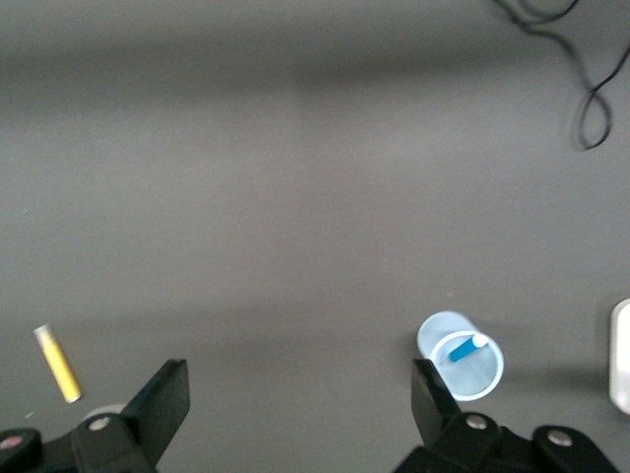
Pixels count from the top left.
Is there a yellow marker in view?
Yes.

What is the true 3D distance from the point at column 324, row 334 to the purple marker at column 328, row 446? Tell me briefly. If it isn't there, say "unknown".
unknown

